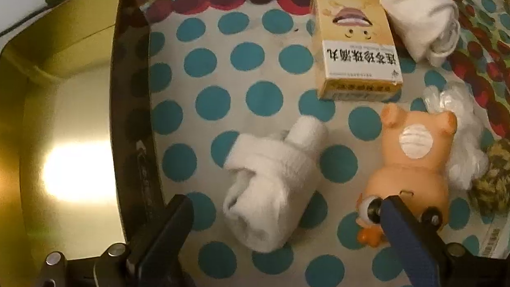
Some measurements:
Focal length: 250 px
If the pig toy seen at (409, 165) and the rolled sock seen at (273, 181) were packed into a tray keeping their left-to-right order from the photo, which end would the pig toy seen at (409, 165) go in, right or left?
right
Sliding the camera sideways to get the pig toy seen at (409, 165) out of the shot quickest, which way should it move, left or right?
left
